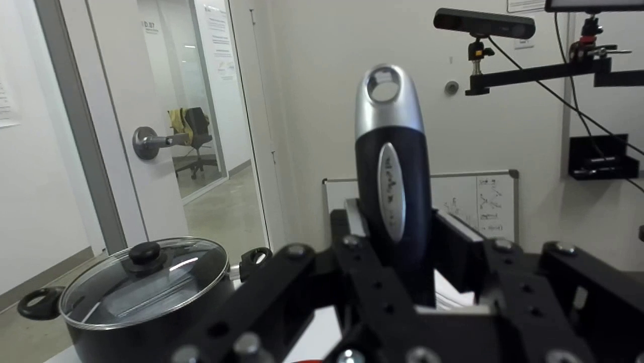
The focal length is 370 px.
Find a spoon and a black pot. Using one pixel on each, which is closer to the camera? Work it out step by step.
Spoon: pixel (392, 187), depth ≈ 14.3 cm
Black pot: pixel (121, 343), depth ≈ 48.5 cm
Compare the depths: 14.3 < 48.5
Closer to the camera: spoon
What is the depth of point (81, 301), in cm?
54.5
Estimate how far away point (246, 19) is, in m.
1.768
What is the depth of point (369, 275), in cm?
10.3
